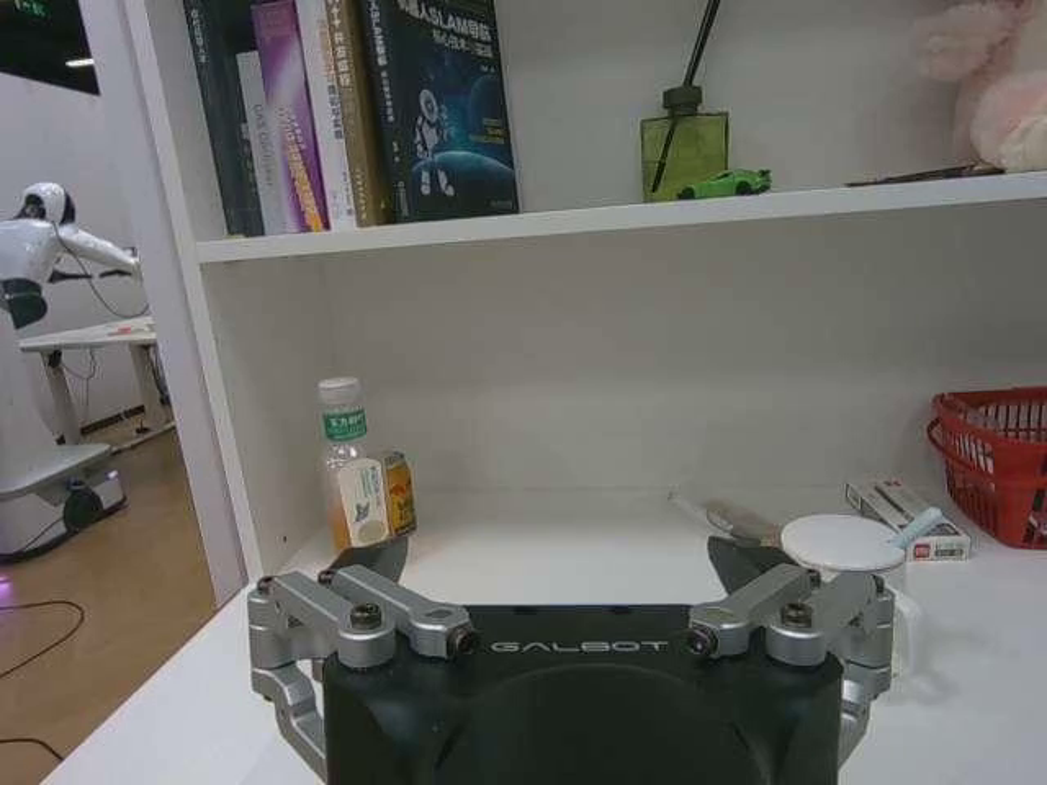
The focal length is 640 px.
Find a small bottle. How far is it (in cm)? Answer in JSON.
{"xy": [354, 483], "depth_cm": 61.3}
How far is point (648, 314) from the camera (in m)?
0.75
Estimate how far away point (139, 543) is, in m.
2.47
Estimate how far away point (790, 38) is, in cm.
64.9
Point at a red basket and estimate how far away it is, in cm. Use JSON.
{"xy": [990, 434], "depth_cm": 57.9}
